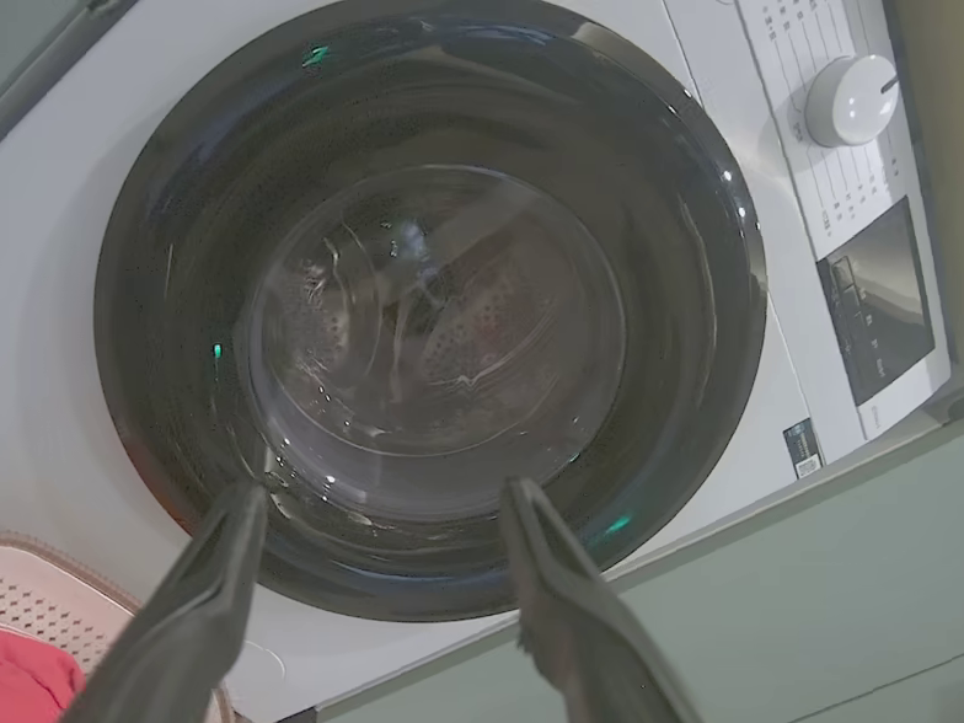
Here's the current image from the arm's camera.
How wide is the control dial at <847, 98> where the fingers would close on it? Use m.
0.066 m.

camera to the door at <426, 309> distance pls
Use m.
0.484 m.

